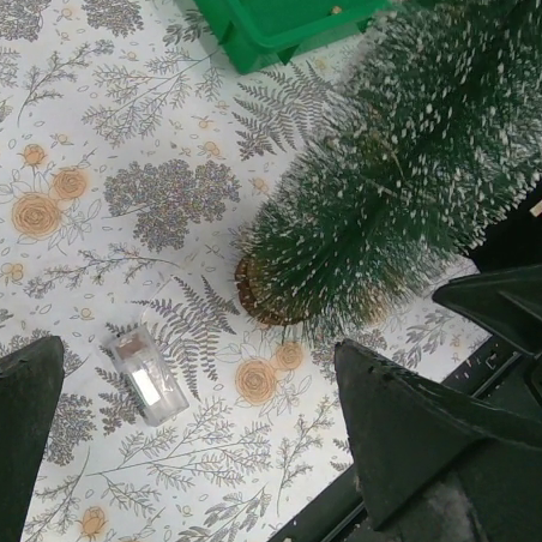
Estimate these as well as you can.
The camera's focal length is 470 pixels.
1. Which side should I shove the tree located at <465, 83> from, left or right, so it slides out of the frame across the closer side edge?
Left.
2. If a spotlight crossed the photo starting at the right edge, would it light the tree located at <465, 83> before or after lighting the centre?
Before.
